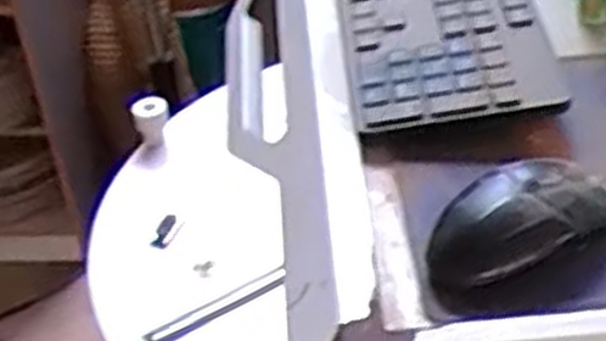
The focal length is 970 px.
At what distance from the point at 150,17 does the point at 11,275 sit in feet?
2.71

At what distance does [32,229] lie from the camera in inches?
86.99

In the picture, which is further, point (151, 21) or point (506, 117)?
point (151, 21)

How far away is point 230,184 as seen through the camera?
103.4 centimetres

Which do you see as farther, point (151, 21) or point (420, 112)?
point (151, 21)

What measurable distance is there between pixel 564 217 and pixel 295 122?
201mm

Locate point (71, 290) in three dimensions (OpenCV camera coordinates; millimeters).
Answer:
(-454, 236, 1946)

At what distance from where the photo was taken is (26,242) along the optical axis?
227.1cm

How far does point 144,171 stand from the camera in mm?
1135

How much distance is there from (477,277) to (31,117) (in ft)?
5.08

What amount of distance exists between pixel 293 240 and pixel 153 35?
4.784 ft

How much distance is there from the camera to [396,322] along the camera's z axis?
0.47 meters

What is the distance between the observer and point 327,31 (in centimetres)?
65.1

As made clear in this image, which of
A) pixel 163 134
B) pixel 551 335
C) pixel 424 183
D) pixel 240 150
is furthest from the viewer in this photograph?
pixel 163 134

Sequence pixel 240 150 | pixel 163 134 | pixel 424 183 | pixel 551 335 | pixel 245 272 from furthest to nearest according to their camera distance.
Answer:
pixel 163 134 → pixel 245 272 → pixel 240 150 → pixel 424 183 → pixel 551 335

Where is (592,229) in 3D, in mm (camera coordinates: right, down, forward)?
(149, 30, 494)

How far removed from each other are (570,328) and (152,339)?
1.881 ft

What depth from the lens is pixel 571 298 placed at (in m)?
0.47

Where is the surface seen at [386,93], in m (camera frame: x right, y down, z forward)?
(0.051, -0.047, 0.590)

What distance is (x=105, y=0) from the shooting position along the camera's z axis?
73.12 inches

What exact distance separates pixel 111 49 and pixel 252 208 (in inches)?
42.36

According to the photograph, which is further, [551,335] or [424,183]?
[424,183]

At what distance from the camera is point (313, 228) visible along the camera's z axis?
528mm
